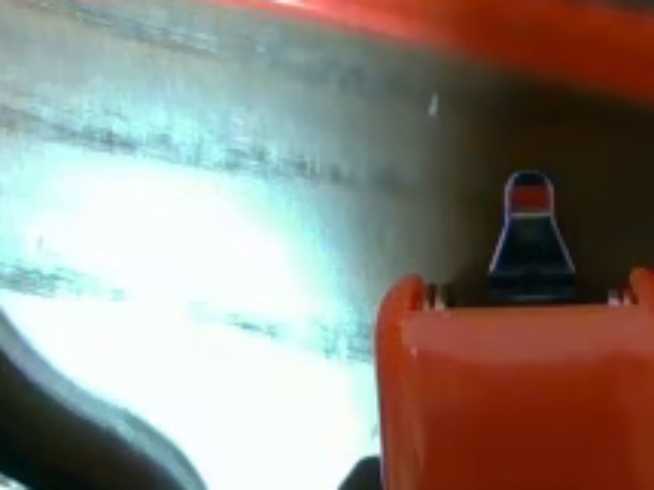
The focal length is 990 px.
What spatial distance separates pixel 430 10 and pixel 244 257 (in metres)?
0.033

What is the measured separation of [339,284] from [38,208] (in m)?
0.029

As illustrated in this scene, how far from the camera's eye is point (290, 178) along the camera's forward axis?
3.79 inches

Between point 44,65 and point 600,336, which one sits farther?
point 44,65

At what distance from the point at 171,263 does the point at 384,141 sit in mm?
24

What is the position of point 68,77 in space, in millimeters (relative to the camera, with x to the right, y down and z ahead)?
(-23, -16, 97)

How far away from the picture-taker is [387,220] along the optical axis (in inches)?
3.78

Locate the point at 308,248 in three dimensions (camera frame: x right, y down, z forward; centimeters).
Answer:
(-0.1, 0.0, 9.9)

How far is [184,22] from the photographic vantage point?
0.093 meters

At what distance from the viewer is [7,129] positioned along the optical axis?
10.0cm

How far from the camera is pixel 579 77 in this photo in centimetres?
8.0

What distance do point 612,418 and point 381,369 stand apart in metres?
0.017

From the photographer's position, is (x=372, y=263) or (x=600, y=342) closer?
(x=600, y=342)

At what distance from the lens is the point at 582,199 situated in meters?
0.091

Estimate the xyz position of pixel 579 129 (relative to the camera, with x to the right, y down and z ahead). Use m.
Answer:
(0.023, -0.011, 0.089)

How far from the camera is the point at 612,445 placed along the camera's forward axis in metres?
0.070

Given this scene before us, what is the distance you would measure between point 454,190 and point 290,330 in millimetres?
22

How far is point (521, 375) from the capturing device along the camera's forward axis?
0.070 meters

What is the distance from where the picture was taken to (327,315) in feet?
0.331

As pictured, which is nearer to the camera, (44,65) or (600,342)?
(600,342)

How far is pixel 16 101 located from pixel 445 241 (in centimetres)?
4.2
